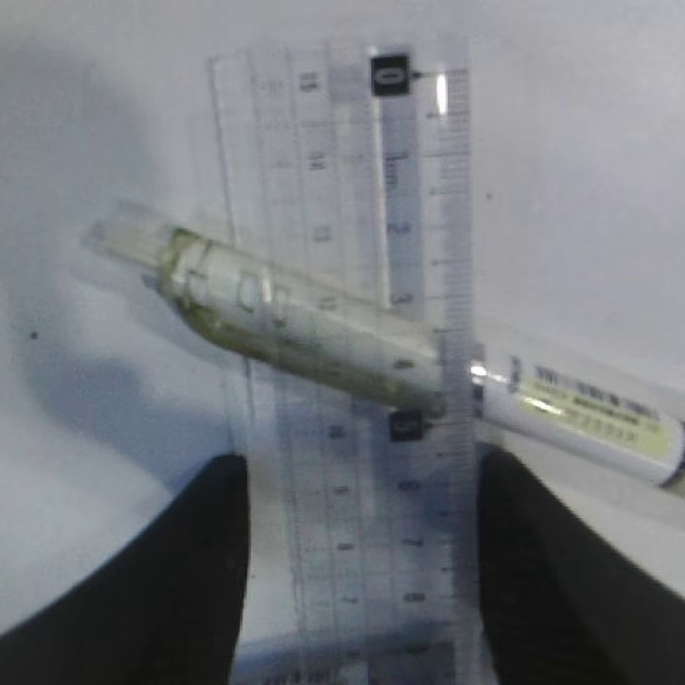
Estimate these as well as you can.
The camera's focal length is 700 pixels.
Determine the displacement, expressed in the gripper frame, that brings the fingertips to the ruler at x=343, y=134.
0.3 cm left, then 6.1 cm up, then 0.5 cm forward.
